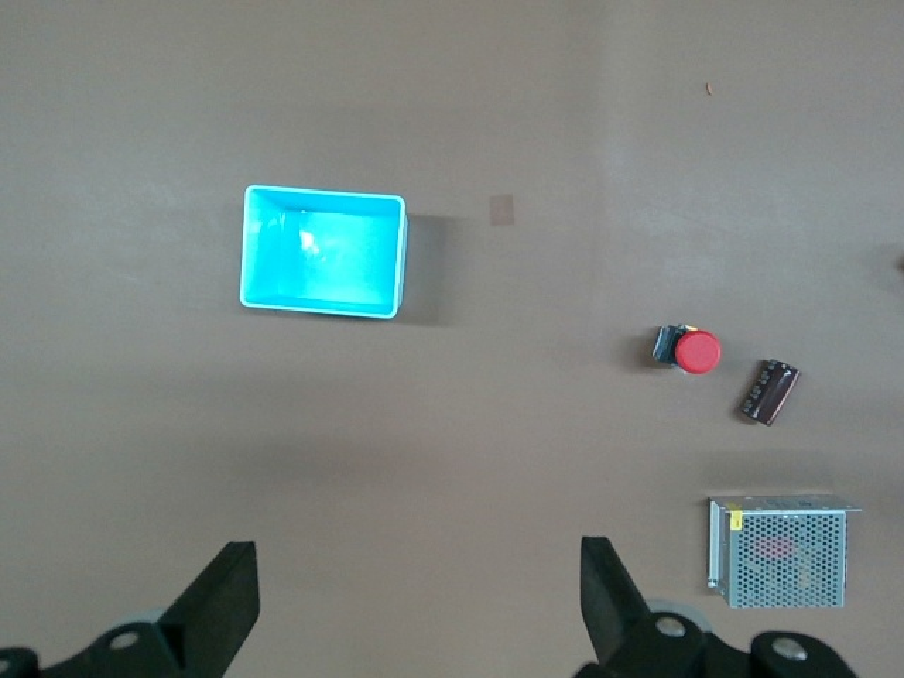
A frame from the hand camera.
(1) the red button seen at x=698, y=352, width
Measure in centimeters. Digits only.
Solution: 3.8
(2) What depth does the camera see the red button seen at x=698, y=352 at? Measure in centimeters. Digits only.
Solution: 47.2
